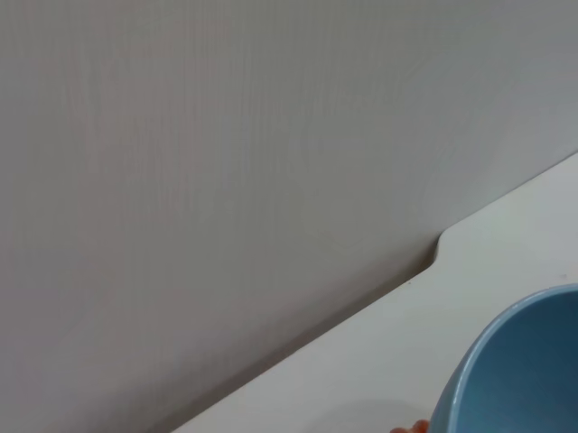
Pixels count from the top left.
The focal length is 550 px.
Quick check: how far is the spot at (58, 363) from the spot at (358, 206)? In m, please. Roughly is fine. 0.22 metres
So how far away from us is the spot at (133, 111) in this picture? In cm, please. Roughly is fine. 23 centimetres
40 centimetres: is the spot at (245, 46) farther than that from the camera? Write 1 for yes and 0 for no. 0
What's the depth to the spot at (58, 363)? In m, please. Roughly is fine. 0.28 metres
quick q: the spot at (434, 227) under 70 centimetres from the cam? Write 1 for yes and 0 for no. 1
